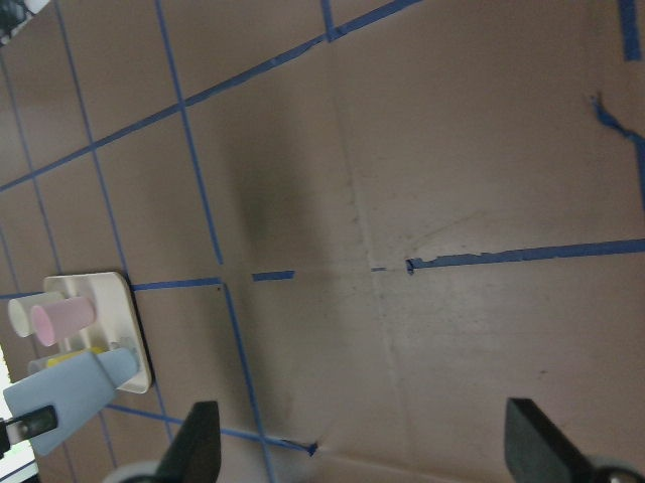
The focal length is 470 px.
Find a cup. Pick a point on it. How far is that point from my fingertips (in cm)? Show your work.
Where the fingertips would meet: pixel (359, 413), depth ≈ 16.0 cm
Cup: pixel (56, 321), depth ≈ 80.2 cm
Forward = object depth − fingertip depth = 80.2 − 16.0 = 64.2 cm
Right of the fingertips ≈ -47.9 cm
Down from the fingertips ≈ 8.4 cm
Straight-line distance = √(forward² + right² + down²) = √(64.2² + (-47.9)² + 8.4²) = 80.5 cm
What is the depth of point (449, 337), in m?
0.46
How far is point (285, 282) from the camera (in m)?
0.57
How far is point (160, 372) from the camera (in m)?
0.79
